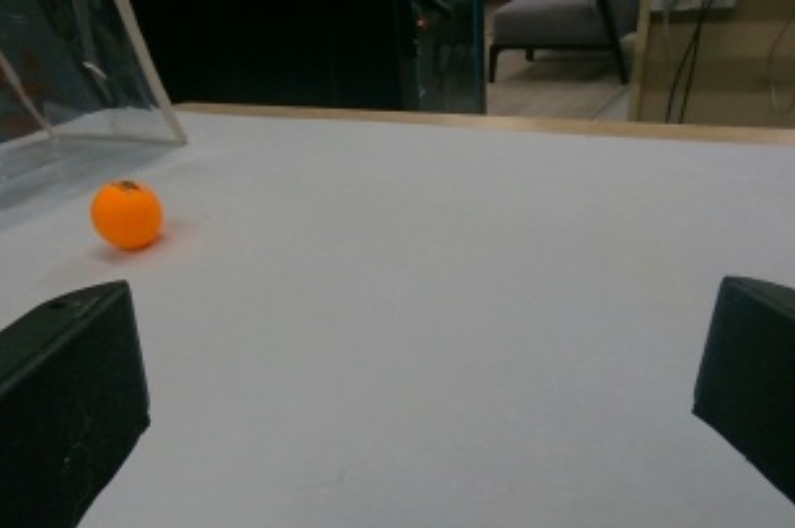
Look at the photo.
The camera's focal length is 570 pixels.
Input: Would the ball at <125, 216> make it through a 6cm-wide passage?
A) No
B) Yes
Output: B)
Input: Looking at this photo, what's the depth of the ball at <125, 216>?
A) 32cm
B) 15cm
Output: A)
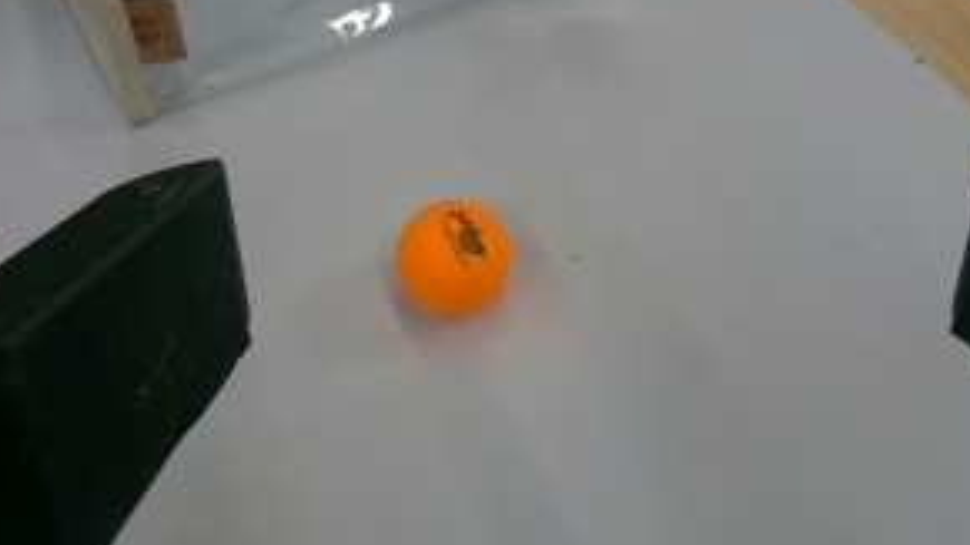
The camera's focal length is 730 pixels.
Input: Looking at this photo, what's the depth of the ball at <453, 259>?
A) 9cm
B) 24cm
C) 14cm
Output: B)
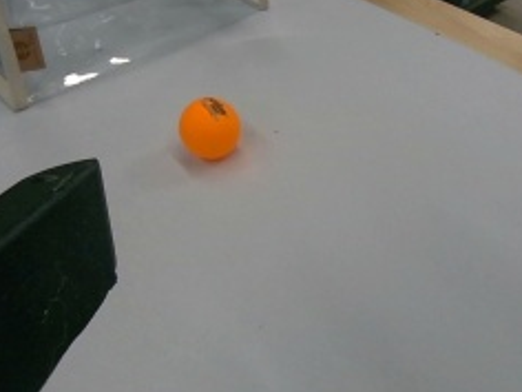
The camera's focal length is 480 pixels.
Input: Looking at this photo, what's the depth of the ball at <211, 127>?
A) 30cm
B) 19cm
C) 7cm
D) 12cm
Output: A)
